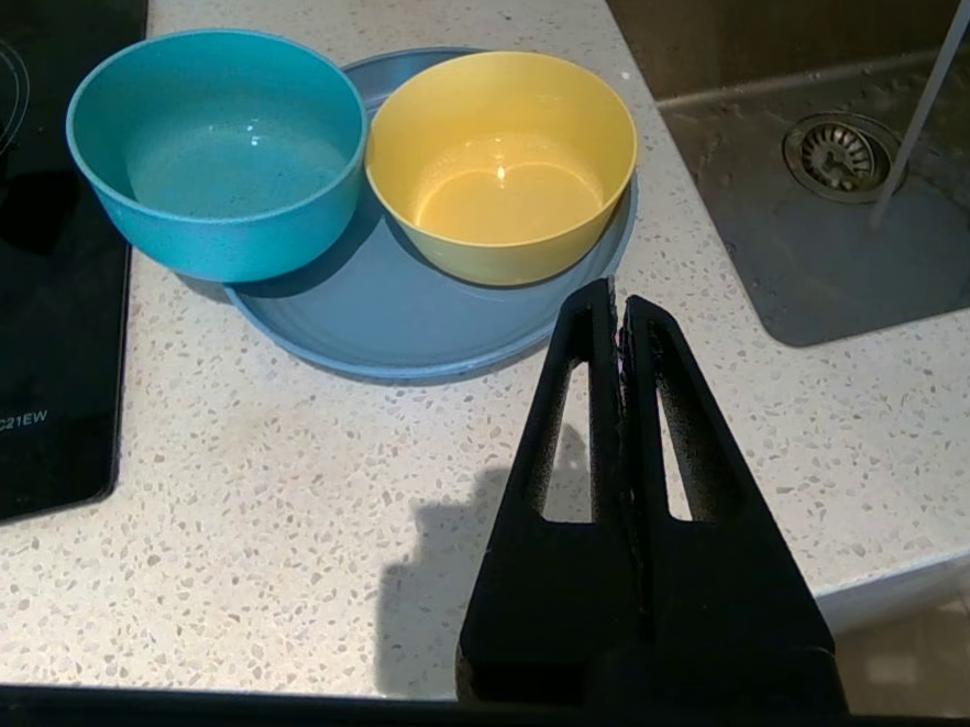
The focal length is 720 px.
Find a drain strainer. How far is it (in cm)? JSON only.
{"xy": [840, 145], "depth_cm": 66.4}
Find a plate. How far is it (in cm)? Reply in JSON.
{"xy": [371, 316], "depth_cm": 32.3}
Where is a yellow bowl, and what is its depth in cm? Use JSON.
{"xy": [503, 136], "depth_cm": 36.5}
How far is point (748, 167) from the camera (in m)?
0.650
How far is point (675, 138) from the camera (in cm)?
65.7
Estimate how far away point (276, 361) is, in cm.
31.5
